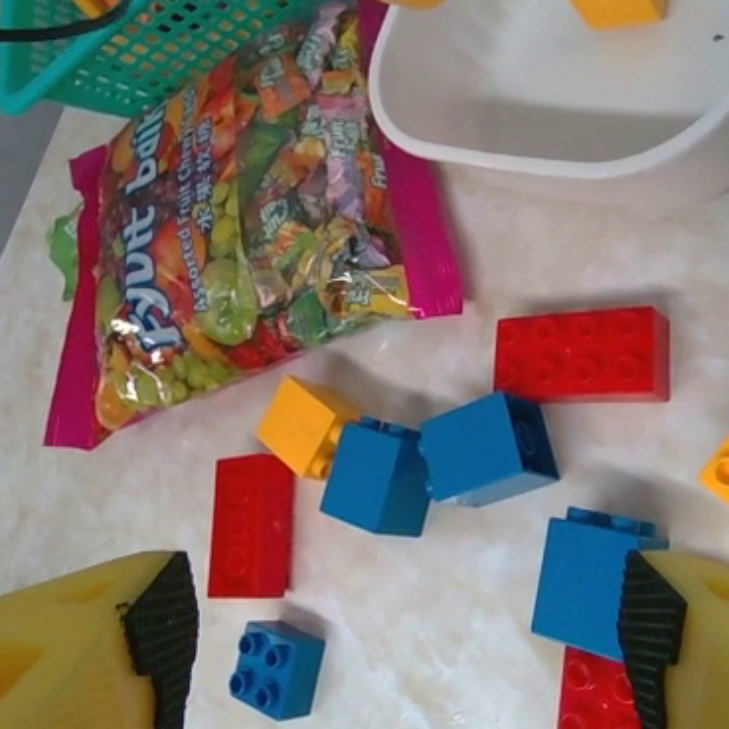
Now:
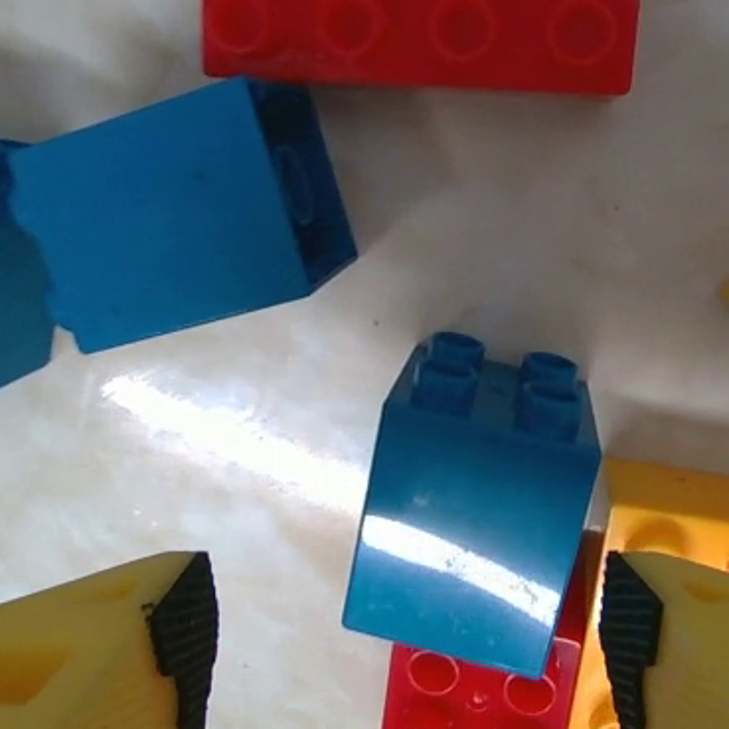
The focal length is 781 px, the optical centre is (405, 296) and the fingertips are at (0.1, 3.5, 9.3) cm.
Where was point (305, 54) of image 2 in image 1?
[528, 384]
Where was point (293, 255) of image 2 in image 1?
[518, 462]
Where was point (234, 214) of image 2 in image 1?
[496, 442]
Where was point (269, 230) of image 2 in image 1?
[508, 450]
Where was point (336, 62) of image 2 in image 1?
[539, 386]
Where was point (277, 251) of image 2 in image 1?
[510, 459]
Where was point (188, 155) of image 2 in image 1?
[481, 419]
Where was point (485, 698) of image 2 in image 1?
[606, 694]
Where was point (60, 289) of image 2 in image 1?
[431, 476]
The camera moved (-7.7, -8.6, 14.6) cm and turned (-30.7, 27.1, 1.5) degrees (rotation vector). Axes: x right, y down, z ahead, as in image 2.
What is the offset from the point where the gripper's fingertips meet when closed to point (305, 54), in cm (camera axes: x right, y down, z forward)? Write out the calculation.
Same point in image 1: (528, 384)
Lens distortion: small
Without the rotation = (528, 384) rotated by (30.7, -27.1, -1.5) degrees = (129, -69)
Disparity in x = 129 − 305 = -176 px
Pixels from centre = 129 − 405 = -276 px
Depth = (focal length × move right − pixels from centre × move ahead) ÷ disparity = (781 × (-7.7) − (-276) × 14.6) ÷ (-176) = (-6013.7 − (-4029.6)) ÷ (-176) = -1984.1 ÷ (-176) = 11.3 cm
Right of the camera = (x − centre x) × depth ÷ focal length = (305 − 405) × 11.3 ÷ 781 = -1.4 cm
Down from the camera = (y − centre y) × depth ÷ focal length = (54 − 296) × 11.3 ÷ 781 = -3.5 cm
Offset = (right, down, depth) − fingertips = (-1.4, -3.5, 11.3) − (0.1, 3.5, 9.3) = (-1.5, -7.0, 2.0) cm
If I closed now, would that point be between the fingertips? no
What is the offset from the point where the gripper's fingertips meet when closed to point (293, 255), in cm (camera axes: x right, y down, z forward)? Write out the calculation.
Same point in image 1: (518, 462)
Lens distortion: small
Without the rotation = (518, 462) rotated by (30.7, -27.1, -1.5) degrees = (124, 22)
Disparity in y = 22 − 255 = -233 px
Pixels from centre = 22 − 296 = -274 px
Depth = (focal length × move down − pixels from centre × move ahead) ÷ disparity = (781 × (-8.6) − (-274) × 14.6) ÷ (-233) = (-6716.6 − (-4000.4)) ÷ (-233) = -2716.2 ÷ (-233) = 11.7 cm
Right of the camera = (x − centre x) × depth ÷ focal length = (293 − 405) × 11.7 ÷ 781 = -1.7 cm
Down from the camera = (y − centre y) × depth ÷ focal length = (255 − 296) × 11.7 ÷ 781 = -0.6 cm
Offset = (right, down, depth) − fingertips = (-1.7, -0.6, 11.7) − (0.1, 3.5, 9.3) = (-1.8, -4.1, 2.4) cm
If I closed now, would that point be between the fingertips? no
